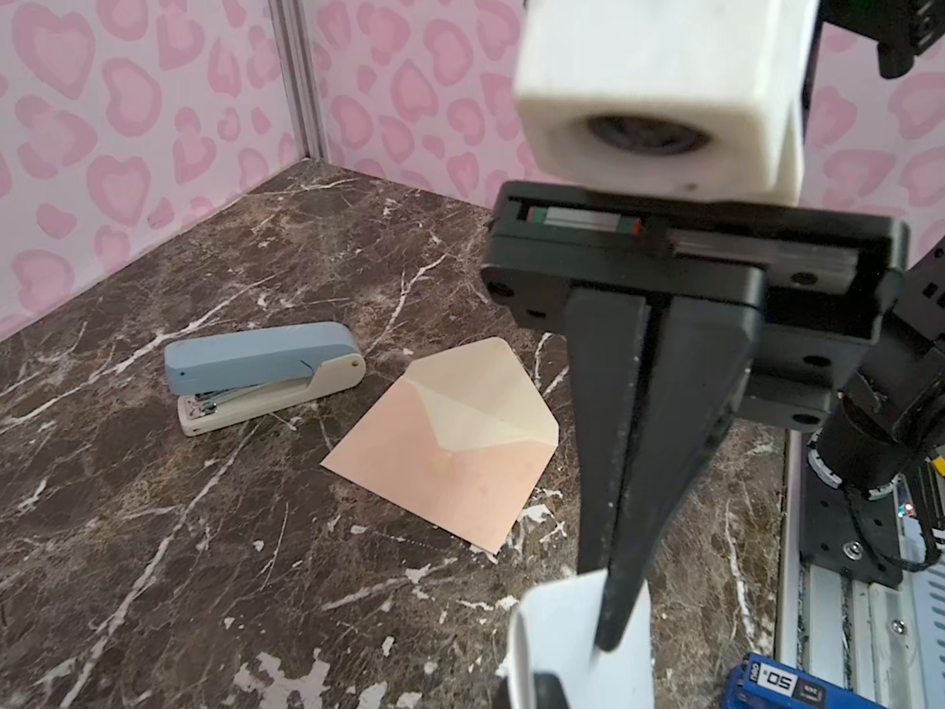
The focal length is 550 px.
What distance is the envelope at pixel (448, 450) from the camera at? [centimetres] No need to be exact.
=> The envelope at pixel (448, 450) sits 46 cm from the camera.
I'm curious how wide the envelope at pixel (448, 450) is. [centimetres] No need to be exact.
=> From the image, the width of the envelope at pixel (448, 450) is estimated at 16 cm.
